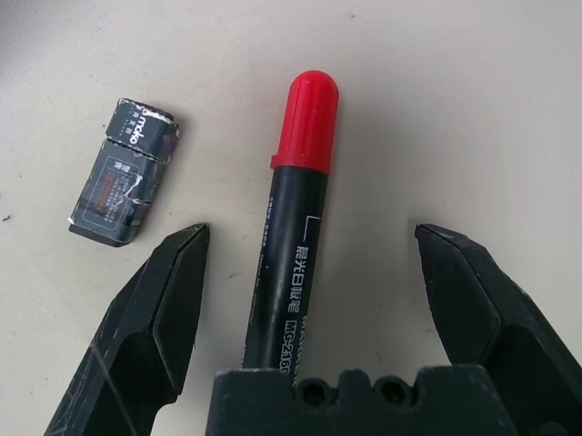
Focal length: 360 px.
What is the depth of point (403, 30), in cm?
13.1
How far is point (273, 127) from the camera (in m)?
0.125
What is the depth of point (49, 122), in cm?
11.4
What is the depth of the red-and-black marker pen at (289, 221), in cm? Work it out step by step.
Physical span ≈ 1.7 cm
Edge pixels: (266, 218), (319, 226)
Span in the image = √((319 - 266)² + (226 - 218)²) = 54 px
Depth = focal length × physical span / span in the image = 360 × 1.7 / 54 = 11.3 cm
